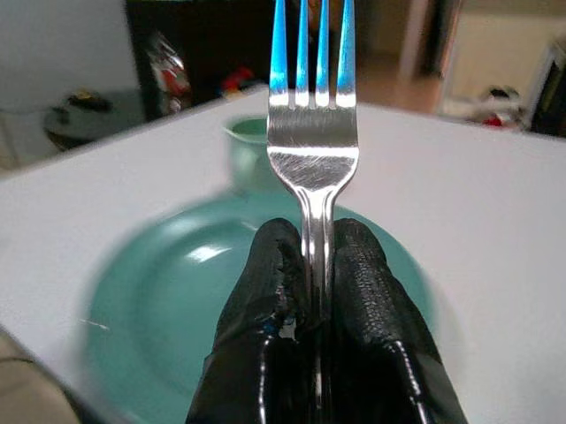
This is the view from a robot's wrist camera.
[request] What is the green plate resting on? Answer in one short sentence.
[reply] The green plate is on a white table.
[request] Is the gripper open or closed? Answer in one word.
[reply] Closed
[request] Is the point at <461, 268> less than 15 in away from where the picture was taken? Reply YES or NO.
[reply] YES.
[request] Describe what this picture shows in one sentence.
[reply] A black gripper holds a silver fork upright above a white table with a green plate and a green cup on it, with a blurry room behind.
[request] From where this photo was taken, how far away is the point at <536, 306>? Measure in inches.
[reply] That's 10.8 in.
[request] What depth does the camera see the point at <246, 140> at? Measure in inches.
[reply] Its depth is about 13.4 in.
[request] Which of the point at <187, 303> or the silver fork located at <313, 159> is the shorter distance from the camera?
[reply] The silver fork located at <313, 159> sits closer.
